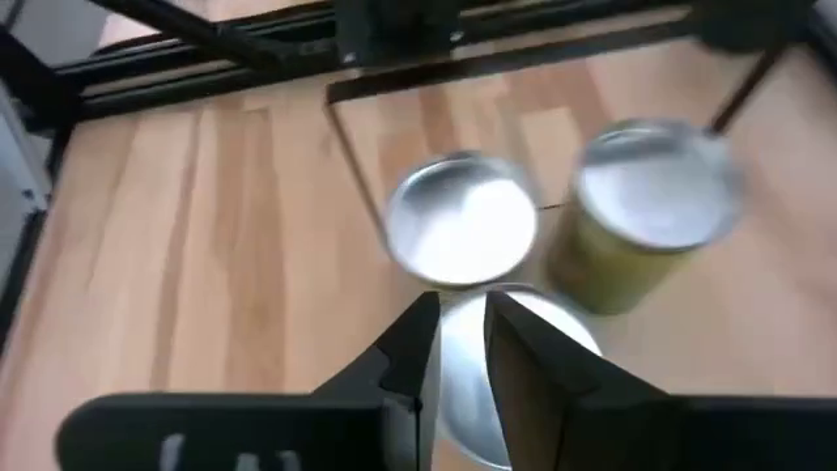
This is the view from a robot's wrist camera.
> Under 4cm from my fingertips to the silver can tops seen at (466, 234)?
nope
